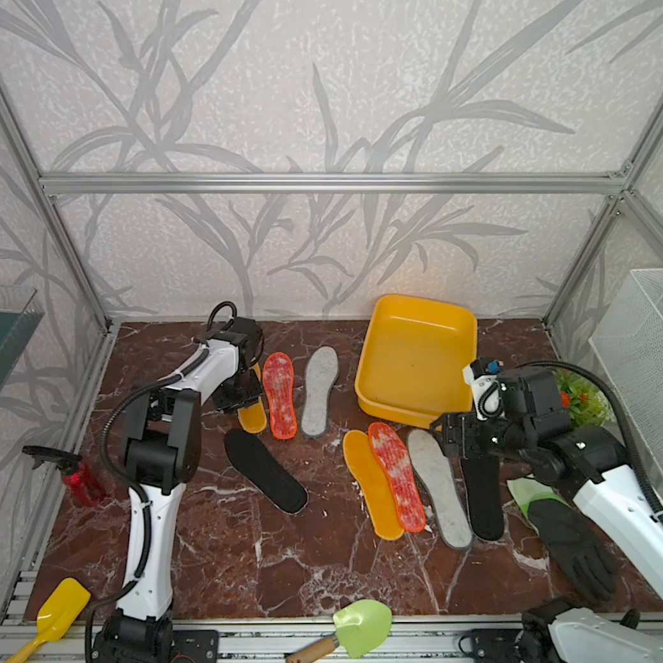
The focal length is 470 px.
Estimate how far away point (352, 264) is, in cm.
114.2
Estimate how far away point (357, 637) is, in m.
0.765
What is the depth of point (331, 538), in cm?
87.2
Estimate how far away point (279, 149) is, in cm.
92.9
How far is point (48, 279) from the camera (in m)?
1.036
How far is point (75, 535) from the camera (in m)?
0.879
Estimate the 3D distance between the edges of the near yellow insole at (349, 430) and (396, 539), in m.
0.238
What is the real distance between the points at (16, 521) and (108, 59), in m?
0.863
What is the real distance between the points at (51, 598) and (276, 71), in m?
0.983
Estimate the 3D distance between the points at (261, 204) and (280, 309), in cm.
30.7
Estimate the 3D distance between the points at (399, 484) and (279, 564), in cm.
27.5
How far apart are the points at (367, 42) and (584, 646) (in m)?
0.947
